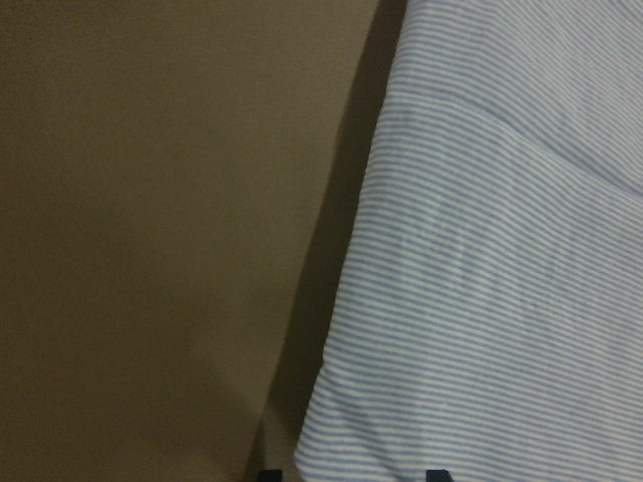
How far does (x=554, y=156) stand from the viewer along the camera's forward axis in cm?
18.7

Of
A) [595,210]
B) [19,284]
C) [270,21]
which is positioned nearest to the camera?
[19,284]

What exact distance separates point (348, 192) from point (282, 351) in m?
0.061

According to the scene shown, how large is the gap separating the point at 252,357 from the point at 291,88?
0.093m

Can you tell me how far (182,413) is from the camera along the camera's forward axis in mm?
147

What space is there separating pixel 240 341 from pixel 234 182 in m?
0.053

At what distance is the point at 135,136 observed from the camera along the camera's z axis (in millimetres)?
147

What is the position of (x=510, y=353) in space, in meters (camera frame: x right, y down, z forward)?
(0.071, 0.041, 0.175)

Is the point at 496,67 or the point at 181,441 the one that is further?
the point at 496,67

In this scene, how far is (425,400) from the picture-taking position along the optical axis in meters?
0.159

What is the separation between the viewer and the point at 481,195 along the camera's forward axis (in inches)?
6.72

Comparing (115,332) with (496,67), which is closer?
(115,332)

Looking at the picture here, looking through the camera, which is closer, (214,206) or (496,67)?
(214,206)

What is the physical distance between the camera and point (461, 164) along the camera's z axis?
0.168 meters

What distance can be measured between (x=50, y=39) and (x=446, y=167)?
0.437ft

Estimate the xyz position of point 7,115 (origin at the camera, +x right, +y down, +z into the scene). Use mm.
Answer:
(-92, -37, 136)

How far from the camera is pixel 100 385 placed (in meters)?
0.140

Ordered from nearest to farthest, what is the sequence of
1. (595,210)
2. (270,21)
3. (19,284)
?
(19,284), (270,21), (595,210)

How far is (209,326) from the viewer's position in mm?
151

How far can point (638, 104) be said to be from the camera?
0.213 m

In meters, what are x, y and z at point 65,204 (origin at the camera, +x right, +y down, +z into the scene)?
(-0.077, -0.012, 0.140)

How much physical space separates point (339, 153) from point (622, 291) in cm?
13.7

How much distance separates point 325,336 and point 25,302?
0.304 ft
